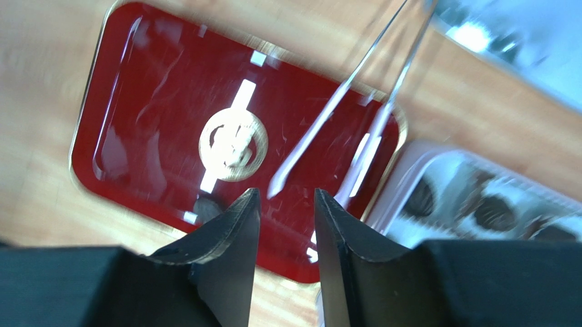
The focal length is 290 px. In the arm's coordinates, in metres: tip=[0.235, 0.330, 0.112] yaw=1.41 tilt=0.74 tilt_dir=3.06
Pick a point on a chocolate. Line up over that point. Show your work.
Chocolate: pixel (496, 219)
Where the gripper would land: (296, 166)
Offset right in the picture ≈ 0.151 m
Offset up in the picture ≈ -0.037 m
Picture right, in the arm's axes = (cos(yaw), sin(yaw)) = (cos(1.41), sin(1.41)) = (0.160, 0.987)
Picture up, in the arm's axes = (-sin(yaw), cos(yaw)) = (-0.987, 0.160)
Move = offset right × picture right + offset up × picture up = 0.151 × (0.160, 0.987) + (-0.037) × (-0.987, 0.160) = (0.061, 0.143) m
New position = tip + move = (0.235, 0.330) + (0.061, 0.143) = (0.296, 0.473) m
Length of the move = √(0.061² + 0.143²) = 0.155 m
Lined up already (within 0.02 m)? 0.155 ≥ 0.02, so no
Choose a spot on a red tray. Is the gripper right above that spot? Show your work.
Red tray: pixel (174, 73)
Where the gripper would land: (296, 166)
Offset right in the picture ≈ -0.098 m
Offset up in the picture ≈ 0.077 m
Picture right, in the arm's axes = (cos(yaw), sin(yaw)) = (cos(1.41), sin(1.41)) = (0.160, 0.987)
Picture up, in the arm's axes = (-sin(yaw), cos(yaw)) = (-0.987, 0.160)
Move = offset right × picture right + offset up × picture up = -0.098 × (0.160, 0.987) + 0.077 × (-0.987, 0.160) = (-0.092, -0.084) m
New position = tip + move = (0.235, 0.330) + (-0.092, -0.084) = (0.143, 0.246) m
Length of the move = √((-0.092)² + (-0.084)²) = 0.125 m
Lined up (within 0.02 m)? 0.125 ≥ 0.02, so no
